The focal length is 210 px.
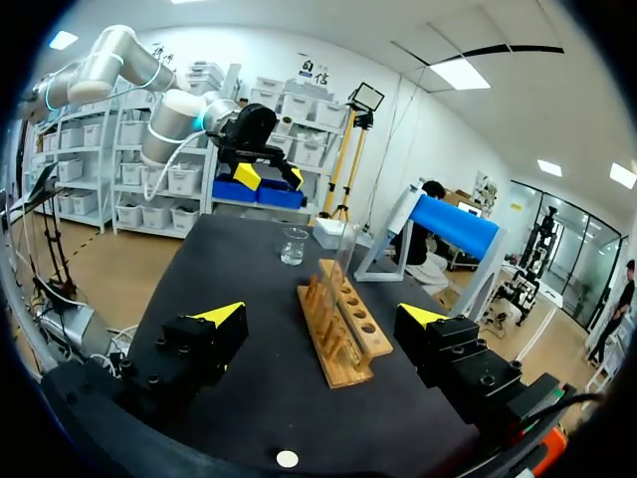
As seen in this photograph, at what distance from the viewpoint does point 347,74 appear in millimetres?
2078

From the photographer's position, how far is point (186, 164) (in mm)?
1612

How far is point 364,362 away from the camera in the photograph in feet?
0.806

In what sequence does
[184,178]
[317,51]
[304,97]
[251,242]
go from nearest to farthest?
[251,242]
[184,178]
[304,97]
[317,51]

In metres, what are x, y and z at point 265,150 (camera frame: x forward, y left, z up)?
(0.361, 0.107, 0.152)

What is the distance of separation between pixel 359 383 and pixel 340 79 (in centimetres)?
281.1

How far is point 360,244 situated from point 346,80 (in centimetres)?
237.4

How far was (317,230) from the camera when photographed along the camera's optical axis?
0.755 meters

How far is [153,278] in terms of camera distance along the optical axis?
1.224 m

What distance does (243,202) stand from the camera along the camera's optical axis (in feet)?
5.921

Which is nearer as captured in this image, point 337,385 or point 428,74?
point 337,385

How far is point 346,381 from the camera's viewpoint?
23.8 cm

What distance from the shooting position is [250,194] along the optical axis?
1787mm

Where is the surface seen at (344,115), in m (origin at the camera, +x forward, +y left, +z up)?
(1.793, -0.213, 1.129)

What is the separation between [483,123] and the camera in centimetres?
251.3

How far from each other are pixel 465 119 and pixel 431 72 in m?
1.488

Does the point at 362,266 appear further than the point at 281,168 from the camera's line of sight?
Yes

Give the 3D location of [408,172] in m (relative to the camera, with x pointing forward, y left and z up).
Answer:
(2.831, -1.263, 0.879)

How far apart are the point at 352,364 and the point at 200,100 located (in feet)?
1.945

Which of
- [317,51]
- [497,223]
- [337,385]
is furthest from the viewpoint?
[497,223]

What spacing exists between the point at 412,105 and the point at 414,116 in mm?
173

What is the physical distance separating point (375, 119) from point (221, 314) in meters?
2.870
